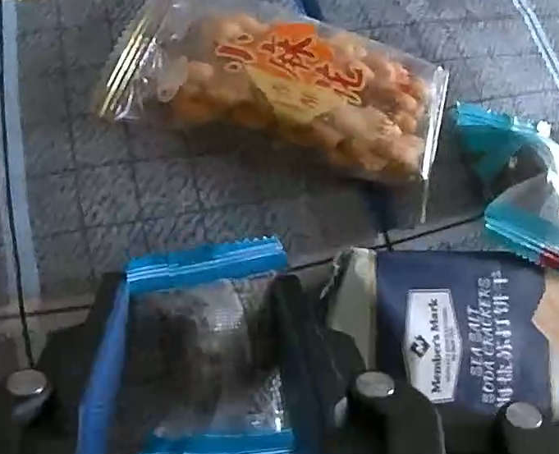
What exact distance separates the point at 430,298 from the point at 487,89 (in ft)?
0.285

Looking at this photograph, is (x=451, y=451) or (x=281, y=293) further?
(x=281, y=293)

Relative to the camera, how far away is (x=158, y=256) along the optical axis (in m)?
0.119

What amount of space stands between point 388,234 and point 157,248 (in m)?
0.066

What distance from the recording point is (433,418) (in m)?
0.075

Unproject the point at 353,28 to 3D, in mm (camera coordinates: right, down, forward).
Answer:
(27, -67, 162)

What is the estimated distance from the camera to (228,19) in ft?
0.448

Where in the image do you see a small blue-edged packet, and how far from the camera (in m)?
(209, 359), 0.128 m

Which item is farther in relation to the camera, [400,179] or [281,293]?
[400,179]

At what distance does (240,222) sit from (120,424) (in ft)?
0.210

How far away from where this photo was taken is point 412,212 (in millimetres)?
149

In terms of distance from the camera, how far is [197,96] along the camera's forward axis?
131 millimetres

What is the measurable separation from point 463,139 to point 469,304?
0.057m

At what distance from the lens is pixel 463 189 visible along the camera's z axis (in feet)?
0.508

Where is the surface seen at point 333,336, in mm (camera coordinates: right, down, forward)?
(11, 22, 99)

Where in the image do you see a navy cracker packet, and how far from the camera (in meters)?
(464, 342), 0.126 meters

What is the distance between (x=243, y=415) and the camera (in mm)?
126

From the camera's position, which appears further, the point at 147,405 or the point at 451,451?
the point at 147,405

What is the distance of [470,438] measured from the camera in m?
0.078
